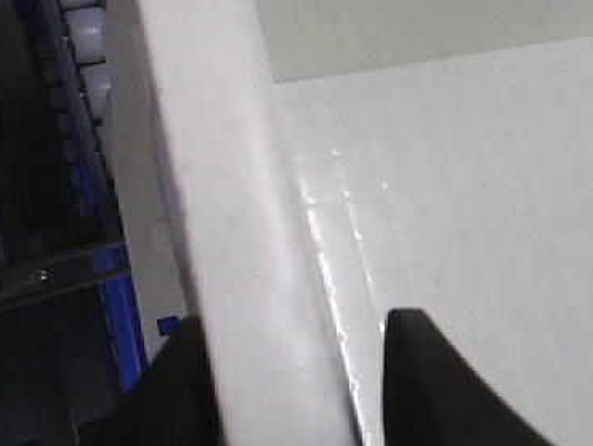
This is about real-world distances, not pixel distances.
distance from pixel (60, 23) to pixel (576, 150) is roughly 0.29 meters
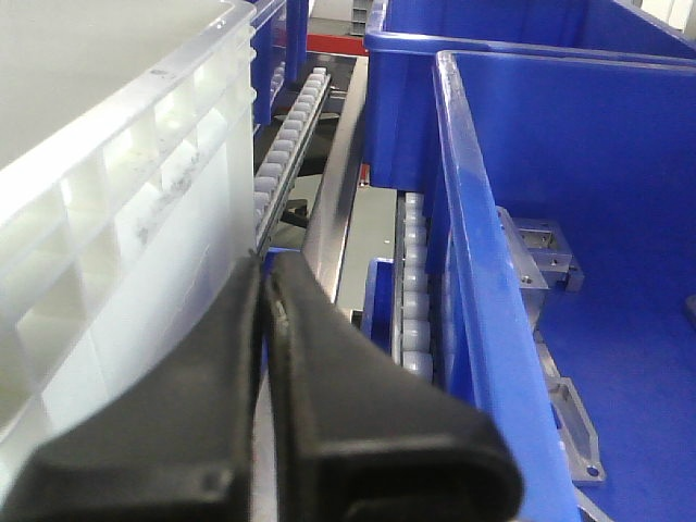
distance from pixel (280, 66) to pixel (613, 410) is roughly 0.60 meters
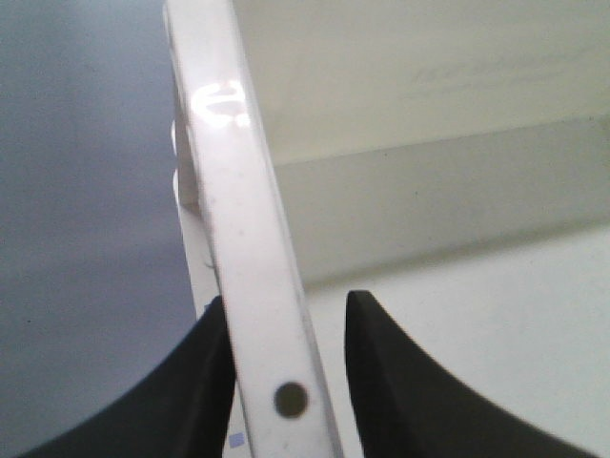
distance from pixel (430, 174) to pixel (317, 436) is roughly 0.30 meters
